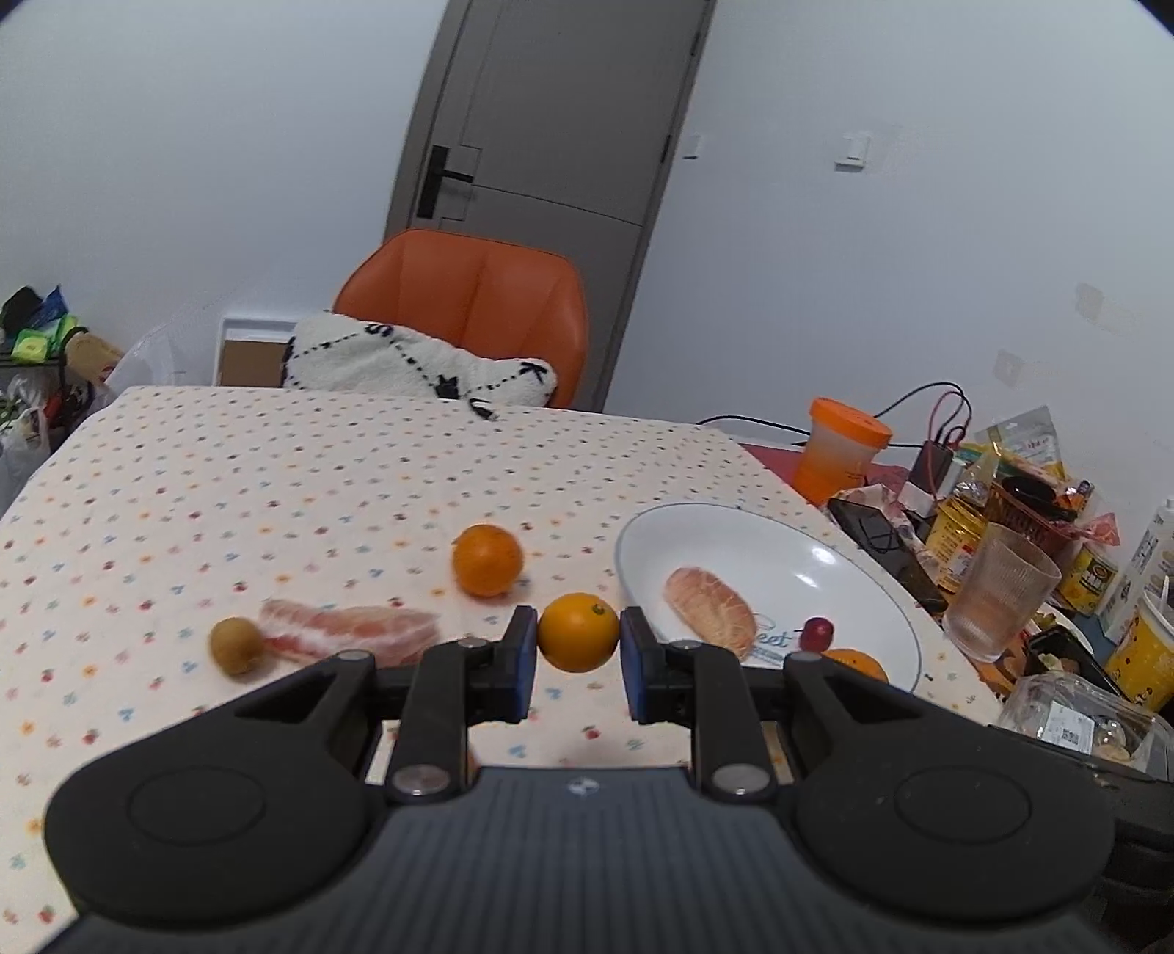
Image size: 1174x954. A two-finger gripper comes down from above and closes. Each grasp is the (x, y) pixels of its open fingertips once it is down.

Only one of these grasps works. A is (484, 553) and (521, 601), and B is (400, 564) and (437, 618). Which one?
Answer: A

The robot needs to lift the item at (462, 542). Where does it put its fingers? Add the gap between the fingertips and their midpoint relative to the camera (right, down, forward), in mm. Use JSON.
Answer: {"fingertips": [[420, 569], [545, 582]], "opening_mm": 72, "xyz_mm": [-56, 49, 305]}

